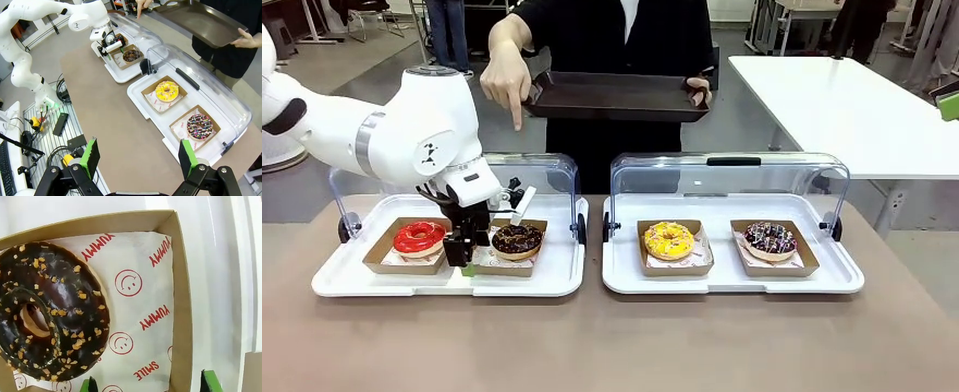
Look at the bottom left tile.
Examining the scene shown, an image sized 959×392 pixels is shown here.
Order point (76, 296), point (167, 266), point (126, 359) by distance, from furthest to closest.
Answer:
point (126, 359) → point (167, 266) → point (76, 296)

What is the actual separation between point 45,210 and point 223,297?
13.0 centimetres

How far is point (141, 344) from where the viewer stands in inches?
6.20

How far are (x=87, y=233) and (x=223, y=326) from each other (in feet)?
0.35

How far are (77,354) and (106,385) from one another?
5.9 cm

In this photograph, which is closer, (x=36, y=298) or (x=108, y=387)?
(x=36, y=298)

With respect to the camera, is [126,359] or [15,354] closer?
[15,354]

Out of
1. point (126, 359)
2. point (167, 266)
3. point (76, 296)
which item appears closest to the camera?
point (76, 296)

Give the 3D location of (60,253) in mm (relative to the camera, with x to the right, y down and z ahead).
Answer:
(-38, -23, 119)

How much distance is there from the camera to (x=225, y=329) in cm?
14.6

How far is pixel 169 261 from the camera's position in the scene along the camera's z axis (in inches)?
5.44

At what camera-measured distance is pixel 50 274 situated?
11.5 cm

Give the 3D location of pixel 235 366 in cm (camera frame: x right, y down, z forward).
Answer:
(7.5, 5.0, 14.5)

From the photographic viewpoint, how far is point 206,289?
144 mm

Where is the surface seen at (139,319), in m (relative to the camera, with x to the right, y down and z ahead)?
(0.006, 0.017, 0.153)

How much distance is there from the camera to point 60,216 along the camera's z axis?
0.14 metres

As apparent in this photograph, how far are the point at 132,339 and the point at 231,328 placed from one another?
0.07 metres

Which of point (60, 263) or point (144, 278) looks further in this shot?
point (144, 278)

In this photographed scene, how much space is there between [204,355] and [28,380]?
0.14 meters

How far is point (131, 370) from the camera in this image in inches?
6.44

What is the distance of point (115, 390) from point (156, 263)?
102 millimetres

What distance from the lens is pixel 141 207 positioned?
0.436 feet

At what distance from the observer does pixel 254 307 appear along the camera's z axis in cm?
12.2
